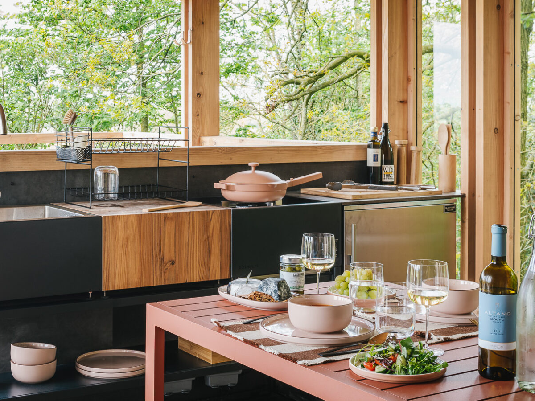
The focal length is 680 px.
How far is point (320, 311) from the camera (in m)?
1.442
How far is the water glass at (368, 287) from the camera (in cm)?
151.9
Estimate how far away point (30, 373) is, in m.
2.457
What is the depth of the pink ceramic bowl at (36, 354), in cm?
246.1
